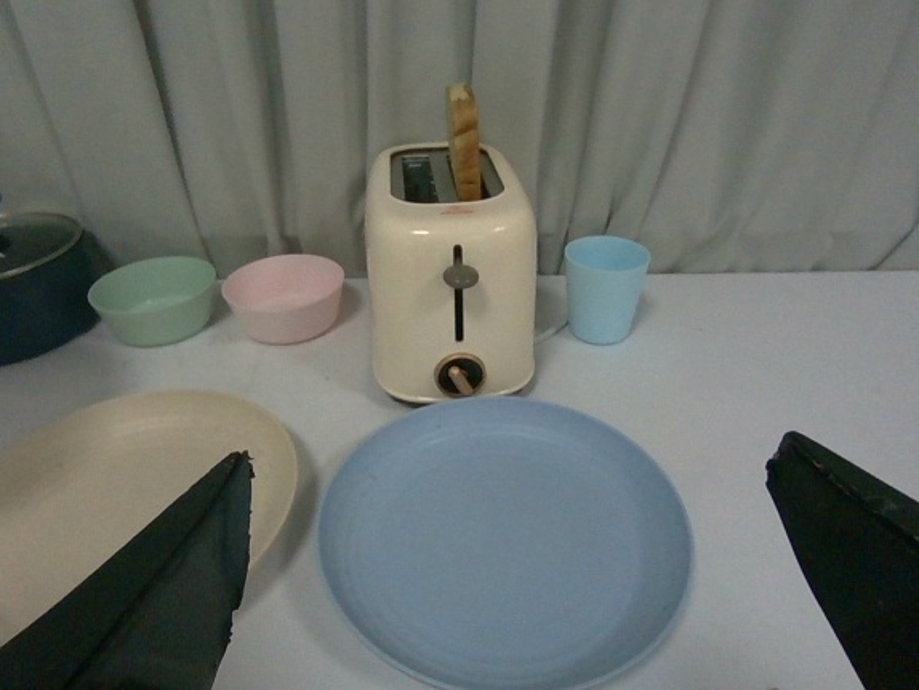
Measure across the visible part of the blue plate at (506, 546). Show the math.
True size ≈ 22.2 cm
Opposite edges: (319, 543), (690, 543)
Apparent size = 690 - 319 = 371 px
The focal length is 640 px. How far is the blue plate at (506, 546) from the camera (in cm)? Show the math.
Depth = focal length * true size / apparent size = 640 * 22.2 / 371 = 38.3 cm
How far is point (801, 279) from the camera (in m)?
0.722
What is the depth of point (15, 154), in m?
0.641
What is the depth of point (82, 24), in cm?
56.5
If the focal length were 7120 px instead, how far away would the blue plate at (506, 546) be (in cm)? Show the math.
Depth = focal length * true size / apparent size = 7120 * 22.2 / 371 = 426.0 cm
